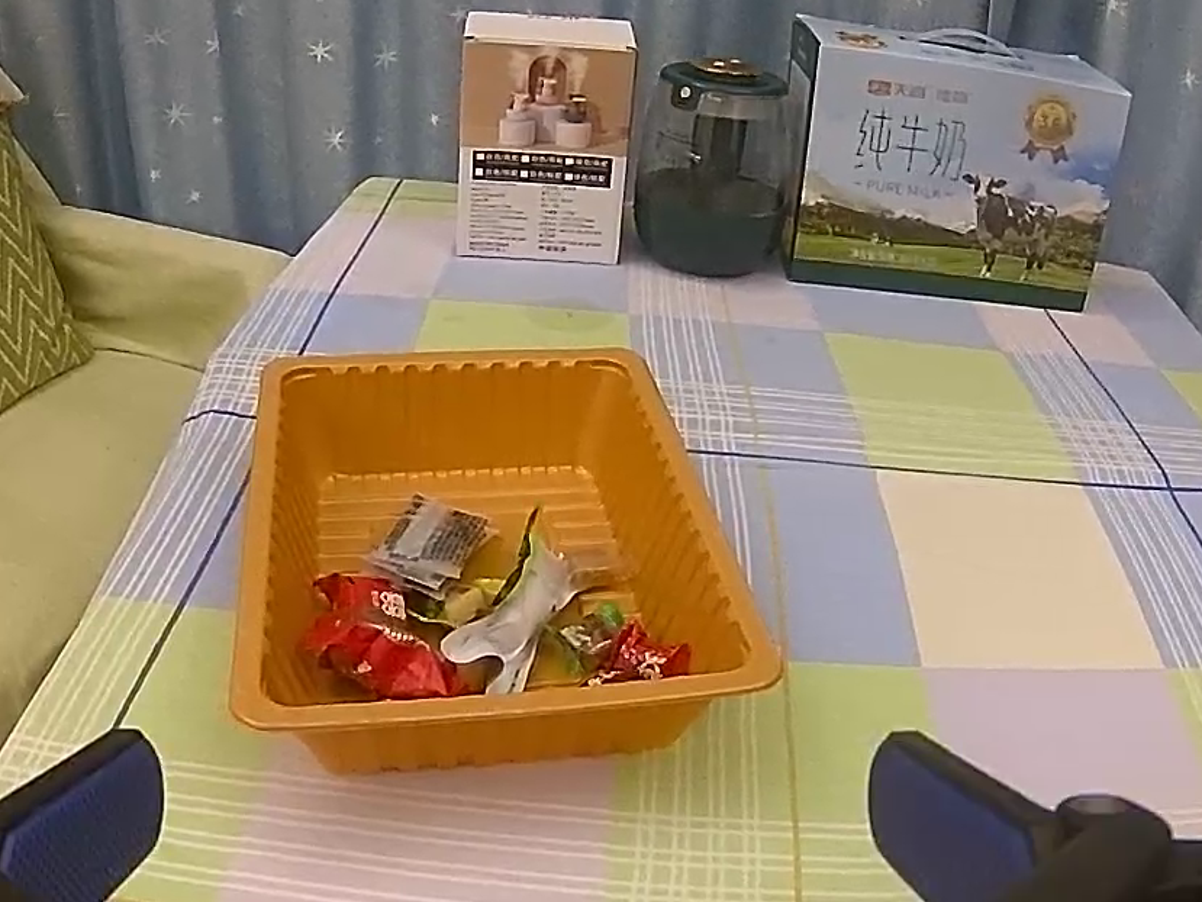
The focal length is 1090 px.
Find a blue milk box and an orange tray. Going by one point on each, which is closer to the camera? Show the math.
Blue milk box: at (960, 164), depth ≈ 80.0 cm
Orange tray: at (492, 432), depth ≈ 61.9 cm
Depths: 61.9 < 80.0
Answer: orange tray
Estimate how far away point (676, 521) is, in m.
0.510
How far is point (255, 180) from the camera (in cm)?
142.6
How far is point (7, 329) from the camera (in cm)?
124.9
